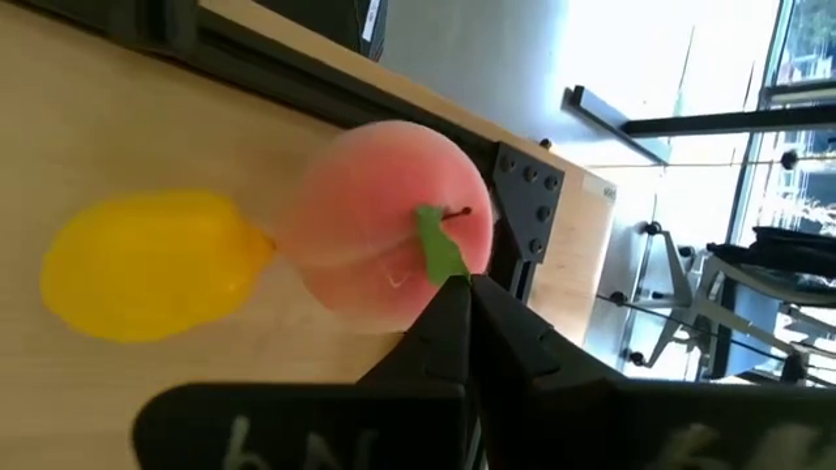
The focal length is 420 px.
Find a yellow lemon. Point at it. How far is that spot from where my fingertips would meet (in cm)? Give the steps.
Where the fingertips would meet: at (456, 304), depth ≈ 10.9 cm
Yellow lemon: at (145, 266), depth ≈ 12.7 cm
Ahead = object depth - fingertip depth = 12.7 - 10.9 = 1.8 cm
Right of the fingertips ≈ -9.3 cm
Down from the fingertips ≈ -0.8 cm
Straight-line distance = √(ahead² + right² + down²) = √(1.8² + (-9.3)² + (-0.8)²) = 9.5 cm
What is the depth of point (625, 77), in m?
1.539
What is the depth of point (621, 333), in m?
1.753
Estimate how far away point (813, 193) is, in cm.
212.4
